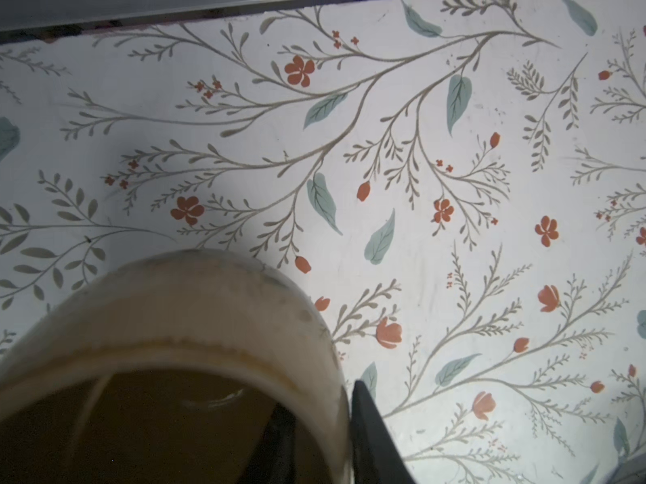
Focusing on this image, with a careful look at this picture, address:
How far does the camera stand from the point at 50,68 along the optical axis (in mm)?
135

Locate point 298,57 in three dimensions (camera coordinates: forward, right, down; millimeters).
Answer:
(150, -13, -95)

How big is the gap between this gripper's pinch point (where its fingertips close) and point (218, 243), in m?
0.091

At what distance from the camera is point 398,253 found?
15.8 cm

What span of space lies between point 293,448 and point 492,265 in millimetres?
149

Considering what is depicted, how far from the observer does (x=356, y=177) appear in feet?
0.506

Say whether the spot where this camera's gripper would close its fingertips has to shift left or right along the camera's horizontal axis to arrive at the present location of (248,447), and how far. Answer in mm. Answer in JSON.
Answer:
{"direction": "left", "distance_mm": 30}

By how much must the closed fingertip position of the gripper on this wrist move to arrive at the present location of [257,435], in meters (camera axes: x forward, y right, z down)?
(0.020, -0.027, 0.025)

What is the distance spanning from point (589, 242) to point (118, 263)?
278 millimetres

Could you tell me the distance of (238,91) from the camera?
0.479 feet

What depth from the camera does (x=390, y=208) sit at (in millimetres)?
157

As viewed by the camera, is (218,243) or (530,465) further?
(530,465)

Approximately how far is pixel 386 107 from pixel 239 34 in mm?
88

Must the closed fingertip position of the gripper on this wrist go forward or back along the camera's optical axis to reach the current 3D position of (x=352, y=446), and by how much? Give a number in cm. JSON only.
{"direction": "back", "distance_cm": 1.9}

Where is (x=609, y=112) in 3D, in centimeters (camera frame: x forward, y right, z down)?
(17.4, 18.5, -7.8)

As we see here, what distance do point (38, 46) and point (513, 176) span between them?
264 millimetres

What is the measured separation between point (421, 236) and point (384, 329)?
5.5 cm

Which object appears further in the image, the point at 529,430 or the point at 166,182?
the point at 529,430

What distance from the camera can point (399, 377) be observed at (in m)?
0.158

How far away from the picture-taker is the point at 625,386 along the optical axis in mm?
177

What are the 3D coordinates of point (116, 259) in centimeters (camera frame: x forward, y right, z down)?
(13.9, -10.5, 0.8)

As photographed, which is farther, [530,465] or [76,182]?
[530,465]

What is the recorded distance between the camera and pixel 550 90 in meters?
0.169

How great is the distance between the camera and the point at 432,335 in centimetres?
16.1

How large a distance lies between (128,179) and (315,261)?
0.342ft
